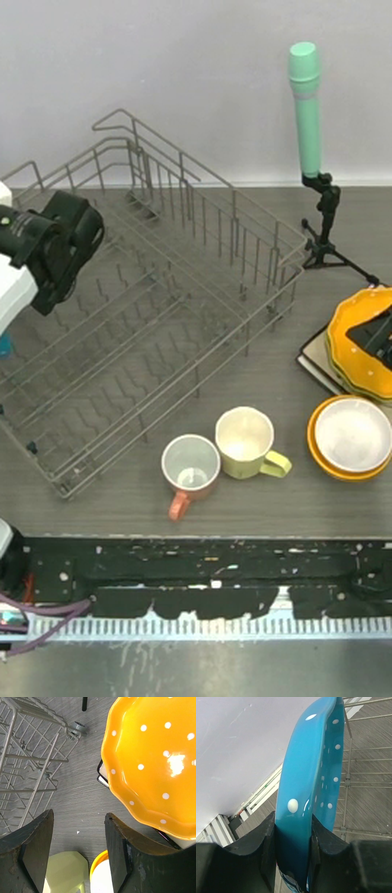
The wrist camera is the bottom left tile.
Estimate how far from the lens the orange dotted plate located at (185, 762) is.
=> Approximately 19.8 centimetres.
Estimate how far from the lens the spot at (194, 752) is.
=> Approximately 19.3 centimetres.
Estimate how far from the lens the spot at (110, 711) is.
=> Approximately 22.0 centimetres.
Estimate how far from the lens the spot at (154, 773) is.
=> Approximately 21.8 centimetres.
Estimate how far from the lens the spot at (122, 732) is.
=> Approximately 23.0 centimetres.
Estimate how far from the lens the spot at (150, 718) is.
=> Approximately 21.0 centimetres.
